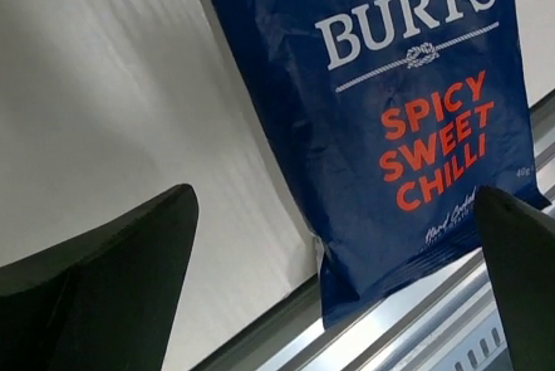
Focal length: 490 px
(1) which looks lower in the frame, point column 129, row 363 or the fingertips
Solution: Point column 129, row 363.
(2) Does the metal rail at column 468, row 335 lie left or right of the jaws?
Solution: Right.
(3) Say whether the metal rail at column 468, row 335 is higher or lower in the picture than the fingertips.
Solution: Lower.
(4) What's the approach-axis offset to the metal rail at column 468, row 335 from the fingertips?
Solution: 0.8 inches.
